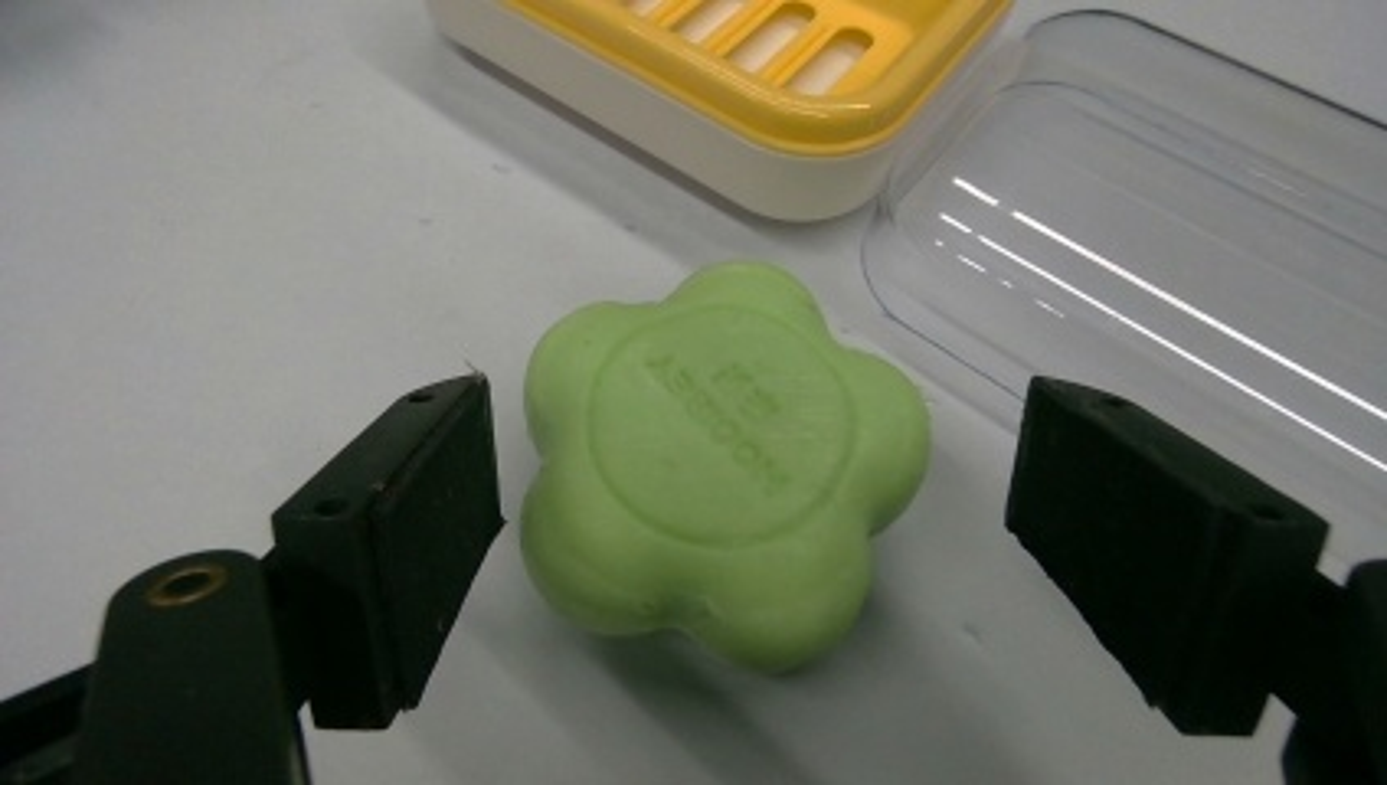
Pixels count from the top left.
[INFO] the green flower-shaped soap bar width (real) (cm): 5.8
